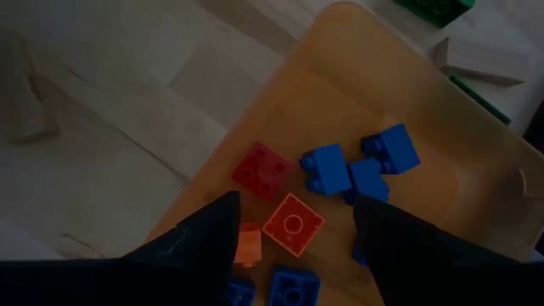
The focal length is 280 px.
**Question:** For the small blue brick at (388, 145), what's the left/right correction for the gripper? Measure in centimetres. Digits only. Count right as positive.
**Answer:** 7

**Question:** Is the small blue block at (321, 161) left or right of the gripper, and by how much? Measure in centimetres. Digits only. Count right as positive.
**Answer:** 2

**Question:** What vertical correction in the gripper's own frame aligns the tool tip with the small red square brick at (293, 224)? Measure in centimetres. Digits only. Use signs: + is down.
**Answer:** 6

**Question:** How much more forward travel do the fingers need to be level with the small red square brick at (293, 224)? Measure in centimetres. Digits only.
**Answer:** 7

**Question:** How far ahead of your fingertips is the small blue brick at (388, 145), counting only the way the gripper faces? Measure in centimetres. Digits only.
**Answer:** 9

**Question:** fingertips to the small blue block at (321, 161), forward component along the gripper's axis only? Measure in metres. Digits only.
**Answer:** 0.08

